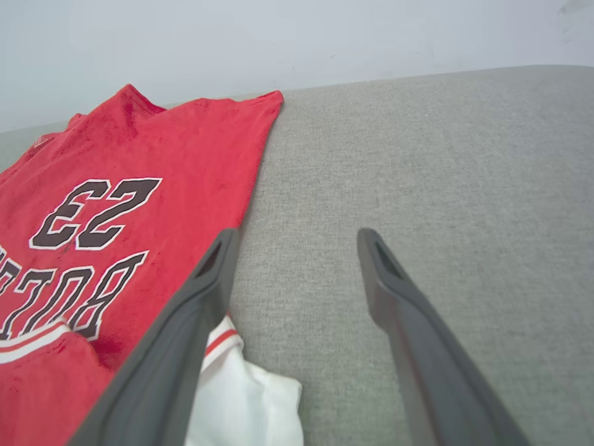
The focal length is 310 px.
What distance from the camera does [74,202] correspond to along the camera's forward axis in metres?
0.27

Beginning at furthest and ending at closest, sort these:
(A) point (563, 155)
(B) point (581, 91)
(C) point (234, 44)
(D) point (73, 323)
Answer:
1. (C) point (234, 44)
2. (B) point (581, 91)
3. (A) point (563, 155)
4. (D) point (73, 323)

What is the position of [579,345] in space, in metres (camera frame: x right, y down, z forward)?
(0.140, 0.061, 0.145)

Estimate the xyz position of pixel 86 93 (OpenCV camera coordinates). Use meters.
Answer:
(-0.425, -0.260, 0.589)

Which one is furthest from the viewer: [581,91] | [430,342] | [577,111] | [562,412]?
[581,91]

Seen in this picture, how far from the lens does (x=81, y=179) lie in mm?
295

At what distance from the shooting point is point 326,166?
0.830 ft

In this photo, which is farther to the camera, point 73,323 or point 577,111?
point 577,111

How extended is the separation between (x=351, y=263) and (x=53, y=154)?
1.111 ft

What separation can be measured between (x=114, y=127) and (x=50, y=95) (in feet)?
1.42

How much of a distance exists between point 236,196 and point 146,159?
0.431 feet

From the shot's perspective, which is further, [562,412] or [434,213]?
[434,213]

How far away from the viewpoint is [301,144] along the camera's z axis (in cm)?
28.1

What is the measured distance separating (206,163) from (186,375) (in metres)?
0.24

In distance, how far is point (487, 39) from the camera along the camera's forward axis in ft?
1.53

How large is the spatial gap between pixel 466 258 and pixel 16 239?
35.3 cm

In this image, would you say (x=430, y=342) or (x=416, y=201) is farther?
(x=416, y=201)

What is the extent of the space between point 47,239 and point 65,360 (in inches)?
5.28

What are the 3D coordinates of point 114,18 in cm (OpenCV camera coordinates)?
(-30.8, -34.4, 48.7)

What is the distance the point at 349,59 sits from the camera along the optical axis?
20.00 inches

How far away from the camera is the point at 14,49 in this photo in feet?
1.75

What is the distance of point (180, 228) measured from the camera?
22.9cm

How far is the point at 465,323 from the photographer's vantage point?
15.9cm
